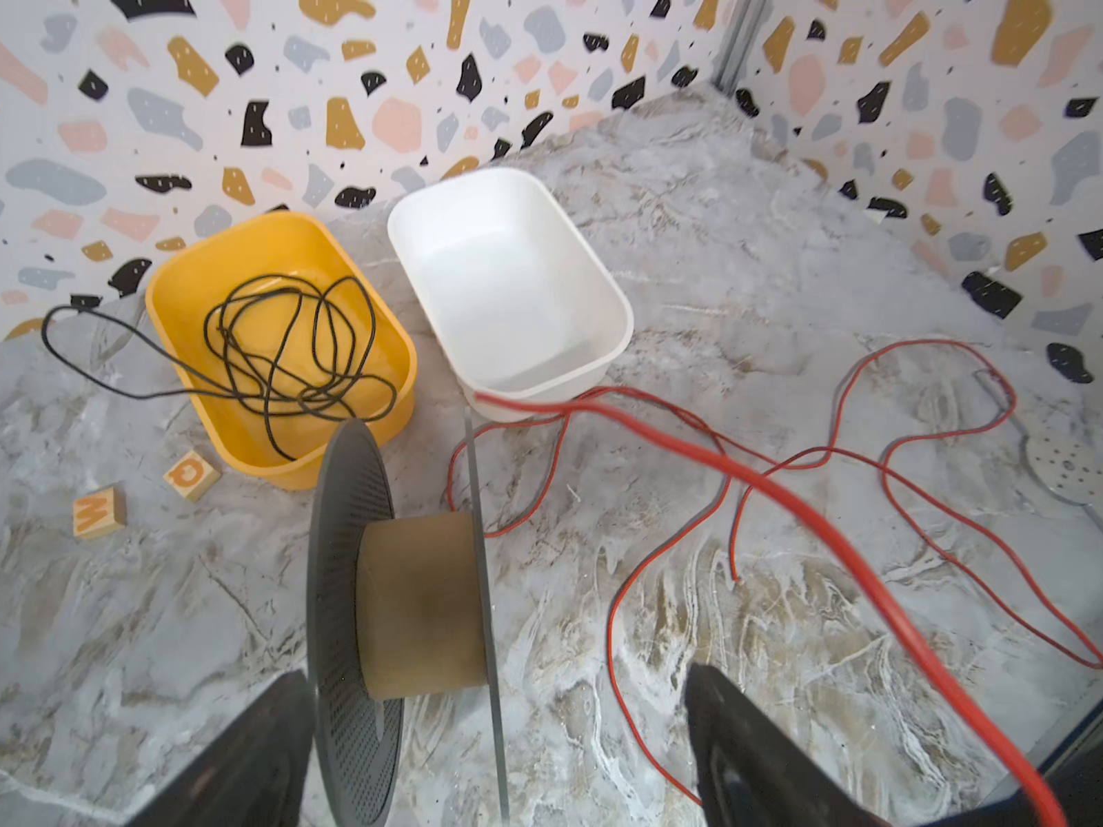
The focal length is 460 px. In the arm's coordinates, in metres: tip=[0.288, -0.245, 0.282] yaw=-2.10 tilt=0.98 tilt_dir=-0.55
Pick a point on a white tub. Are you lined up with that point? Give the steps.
White tub: at (623, 322)
Spot straight below the gripper: (490, 714)
Gap right in the picture ≈ 0.114 m
Gap up in the picture ≈ 0.272 m
Picture right, in the arm's axes = (cos(yaw), sin(yaw)) = (cos(-2.10), sin(-2.10)) = (-0.505, -0.863)
Picture up, in the arm's axes = (-sin(yaw), cos(yaw)) = (0.863, -0.505)
Move = gap right * picture right + gap up * picture up = 0.114 * (-0.505, -0.863) + 0.272 * (0.863, -0.505) = (0.177, -0.236) m
Goal = tip + move = (0.288, -0.245) + (0.177, -0.236) = (0.465, -0.481) m
Length of the move = sqrt(0.177^2 + (-0.236)^2) = 0.295 m
Lined up (within 0.02 m)? 0.295 >= 0.02, so no
